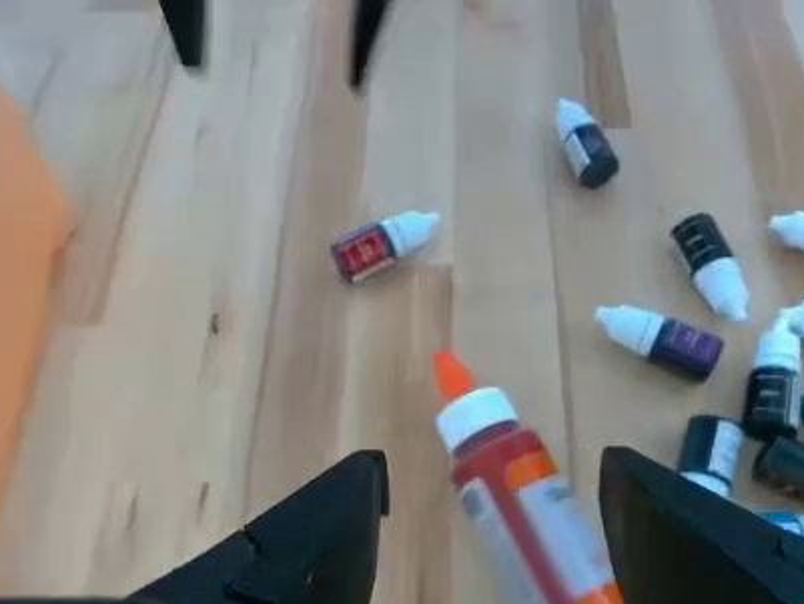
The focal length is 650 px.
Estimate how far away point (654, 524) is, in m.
0.08
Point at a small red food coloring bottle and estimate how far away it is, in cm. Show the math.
Location: (387, 239)
Edges: (338, 264), (440, 218)
Size in the image = √((440 − 338)² + (264 − 218)²) = 112 px
Real size ≈ 4.9 cm
Depth = focal length × real size ÷ size in the image = 650 × 4.9 ÷ 112 = 28.4 cm
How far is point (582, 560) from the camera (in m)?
0.20
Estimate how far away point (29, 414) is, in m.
0.26
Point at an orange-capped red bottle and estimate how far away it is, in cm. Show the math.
Location: (544, 544)
Edges: (478, 532), (568, 488)
Size in the image = √((568 − 478)² + (532 − 488)²) = 100 px
Real size ≈ 3.2 cm
Depth = focal length × real size ÷ size in the image = 650 × 3.2 ÷ 100 = 20.8 cm
